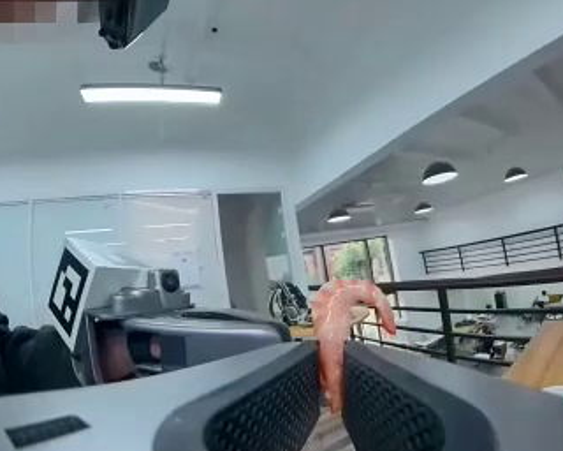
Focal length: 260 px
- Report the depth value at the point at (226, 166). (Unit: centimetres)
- 309.9 centimetres
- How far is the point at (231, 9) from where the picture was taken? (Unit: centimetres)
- 197.2 centimetres
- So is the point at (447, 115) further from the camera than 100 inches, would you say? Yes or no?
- no
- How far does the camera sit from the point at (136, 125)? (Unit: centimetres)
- 278.3 centimetres
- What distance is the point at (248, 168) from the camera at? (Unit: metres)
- 3.185 metres
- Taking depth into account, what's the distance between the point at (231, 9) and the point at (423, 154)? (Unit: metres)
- 4.288 metres
